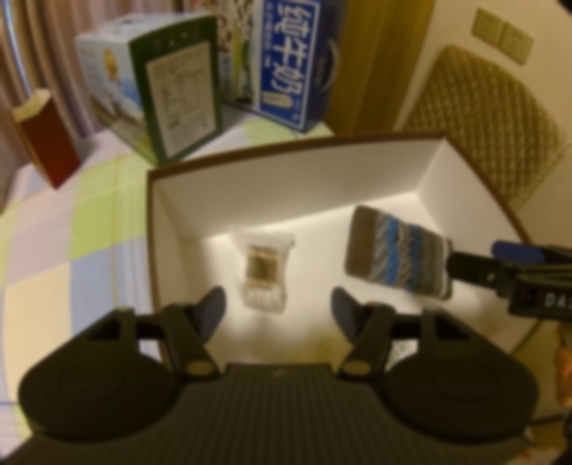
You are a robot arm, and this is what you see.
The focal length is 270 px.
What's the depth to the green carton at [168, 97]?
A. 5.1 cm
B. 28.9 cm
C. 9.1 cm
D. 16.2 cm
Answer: B
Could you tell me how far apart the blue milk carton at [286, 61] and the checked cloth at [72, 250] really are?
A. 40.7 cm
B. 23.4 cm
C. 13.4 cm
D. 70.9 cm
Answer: A
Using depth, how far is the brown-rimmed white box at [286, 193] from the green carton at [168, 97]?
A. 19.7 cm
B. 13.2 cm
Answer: A
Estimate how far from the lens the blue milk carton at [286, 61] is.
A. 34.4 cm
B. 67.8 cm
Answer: A
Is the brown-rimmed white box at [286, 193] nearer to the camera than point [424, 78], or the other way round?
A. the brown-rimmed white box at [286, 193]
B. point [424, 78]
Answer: A
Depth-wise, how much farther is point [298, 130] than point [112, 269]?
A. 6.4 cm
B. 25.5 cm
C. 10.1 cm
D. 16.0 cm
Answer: D
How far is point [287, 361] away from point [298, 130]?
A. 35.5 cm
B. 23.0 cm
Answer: A
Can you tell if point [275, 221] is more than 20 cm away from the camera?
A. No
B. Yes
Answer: B
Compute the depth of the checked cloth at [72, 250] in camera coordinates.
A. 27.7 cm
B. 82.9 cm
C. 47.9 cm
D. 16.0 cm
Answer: A
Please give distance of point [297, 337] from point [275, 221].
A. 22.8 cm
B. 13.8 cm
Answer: B
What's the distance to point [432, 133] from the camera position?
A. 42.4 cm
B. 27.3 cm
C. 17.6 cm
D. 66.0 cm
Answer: B
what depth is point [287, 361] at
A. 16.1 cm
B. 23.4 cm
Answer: B
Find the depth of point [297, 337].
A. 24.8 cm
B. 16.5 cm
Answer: A
